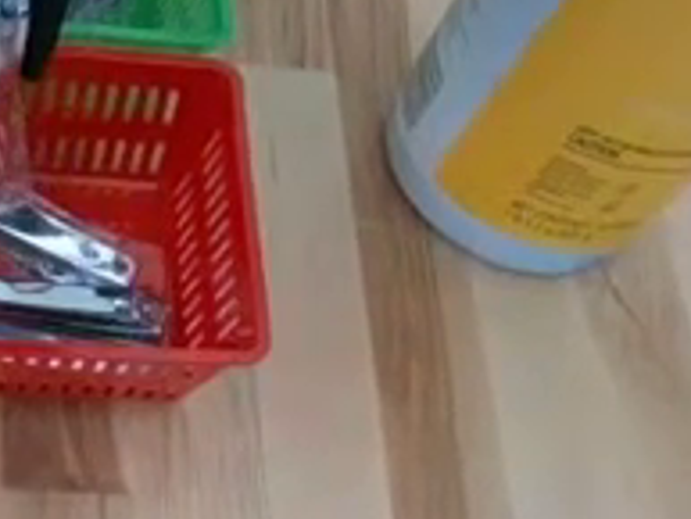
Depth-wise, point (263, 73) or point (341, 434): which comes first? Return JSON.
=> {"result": "point (341, 434)"}
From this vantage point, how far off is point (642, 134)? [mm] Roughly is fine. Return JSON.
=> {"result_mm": 401}
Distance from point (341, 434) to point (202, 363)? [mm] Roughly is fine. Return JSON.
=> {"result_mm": 82}
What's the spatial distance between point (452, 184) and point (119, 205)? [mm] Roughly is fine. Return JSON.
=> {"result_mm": 122}
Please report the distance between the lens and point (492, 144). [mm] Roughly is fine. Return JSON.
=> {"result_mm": 424}
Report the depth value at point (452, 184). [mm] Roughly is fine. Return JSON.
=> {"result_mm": 445}
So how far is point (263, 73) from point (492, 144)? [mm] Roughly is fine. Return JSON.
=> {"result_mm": 107}
